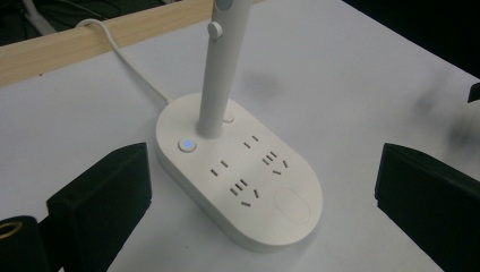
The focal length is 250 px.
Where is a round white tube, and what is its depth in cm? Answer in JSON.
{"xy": [226, 25], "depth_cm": 14.3}
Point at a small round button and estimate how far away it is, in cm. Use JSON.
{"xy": [187, 144], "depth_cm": 22.1}
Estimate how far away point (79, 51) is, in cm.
33.5
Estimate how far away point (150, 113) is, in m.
0.272
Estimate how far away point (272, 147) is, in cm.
24.3
